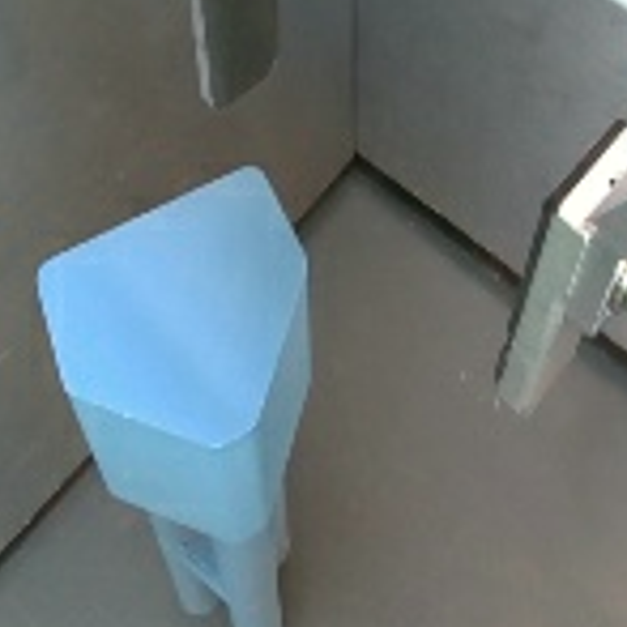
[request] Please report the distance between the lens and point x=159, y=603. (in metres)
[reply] Approx. 0.283 metres.
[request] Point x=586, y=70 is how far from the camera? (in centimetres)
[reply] Approx. 32.7 centimetres.
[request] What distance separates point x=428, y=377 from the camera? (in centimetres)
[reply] Approx. 33.4 centimetres.
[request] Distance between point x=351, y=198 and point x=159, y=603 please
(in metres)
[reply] Approx. 0.200 metres.
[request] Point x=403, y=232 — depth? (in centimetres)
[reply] Approx. 38.0 centimetres.
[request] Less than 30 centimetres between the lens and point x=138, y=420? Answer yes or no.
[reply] Yes.
